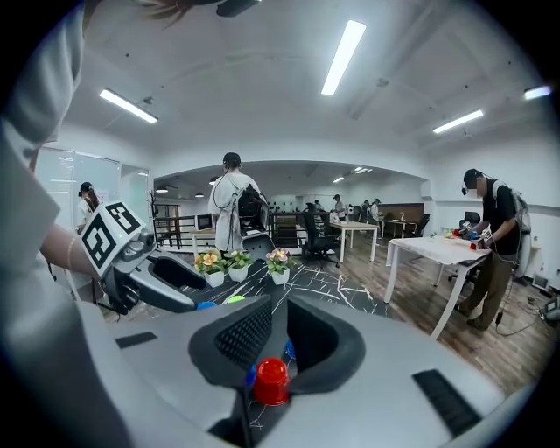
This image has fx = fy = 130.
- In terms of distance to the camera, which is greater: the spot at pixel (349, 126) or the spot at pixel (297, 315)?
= spot at pixel (349, 126)
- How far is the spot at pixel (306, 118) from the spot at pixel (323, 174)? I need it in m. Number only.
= 2.34
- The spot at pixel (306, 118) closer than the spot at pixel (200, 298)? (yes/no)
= No
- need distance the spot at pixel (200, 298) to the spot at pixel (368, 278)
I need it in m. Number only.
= 2.20
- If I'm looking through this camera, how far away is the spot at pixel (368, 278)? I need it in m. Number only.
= 1.76
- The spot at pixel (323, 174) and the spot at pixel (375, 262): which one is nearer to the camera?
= spot at pixel (375, 262)
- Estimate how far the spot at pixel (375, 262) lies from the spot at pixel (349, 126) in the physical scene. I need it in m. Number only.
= 3.03
